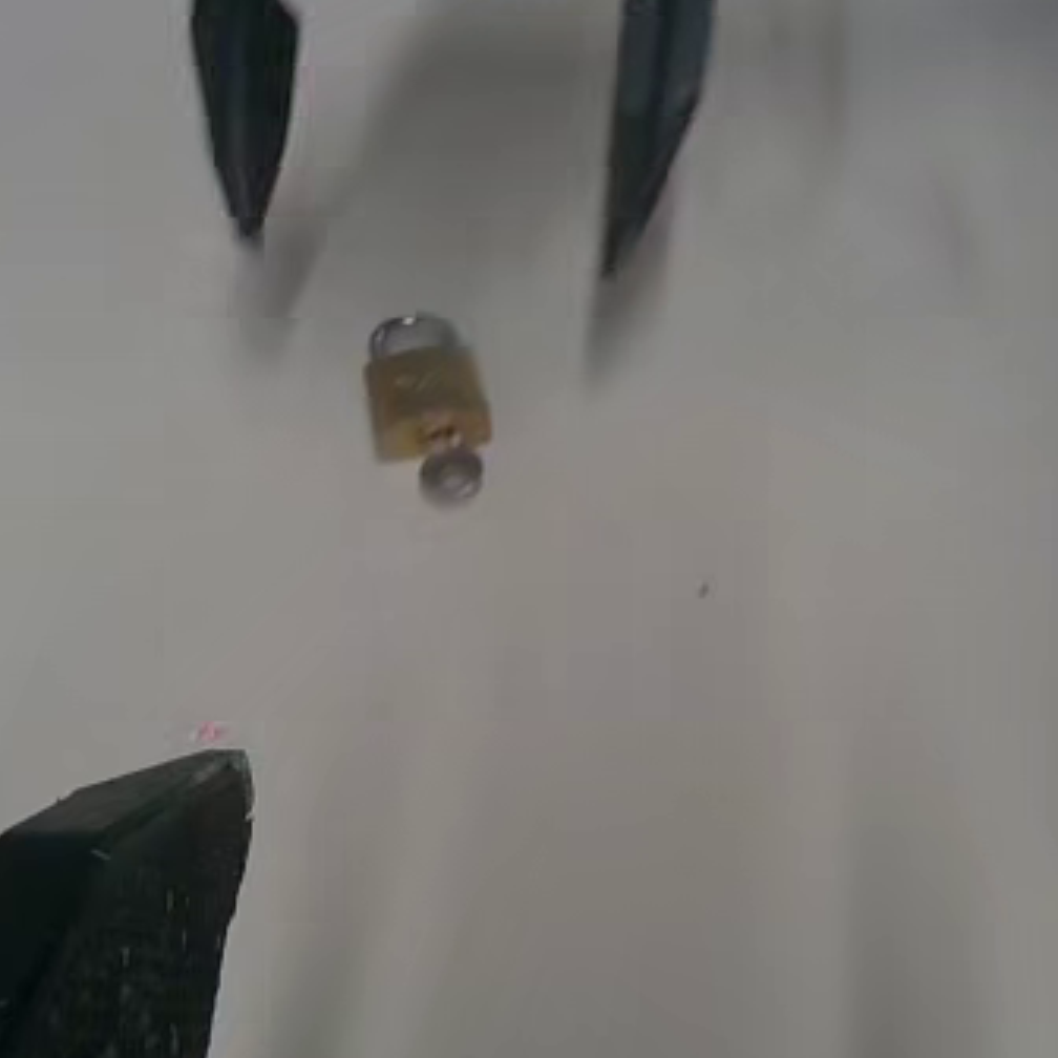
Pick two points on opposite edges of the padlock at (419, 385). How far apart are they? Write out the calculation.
Real size: about 2.3 cm
Edges: (367, 395), (478, 375)
Apparent size = sqrt((478 - 367)^2 + (395 - 375)^2) = 113 px
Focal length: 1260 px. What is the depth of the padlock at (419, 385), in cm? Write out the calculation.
Distance = focal length * real size / apparent size = 1260 * 2.3 / 113 = 25.6 cm
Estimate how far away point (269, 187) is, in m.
0.256
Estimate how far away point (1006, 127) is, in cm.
31.5
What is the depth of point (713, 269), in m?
0.284
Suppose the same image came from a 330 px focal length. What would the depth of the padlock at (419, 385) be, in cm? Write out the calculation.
Distance = focal length * real size / apparent size = 330 * 2.3 / 113 = 6.7 cm
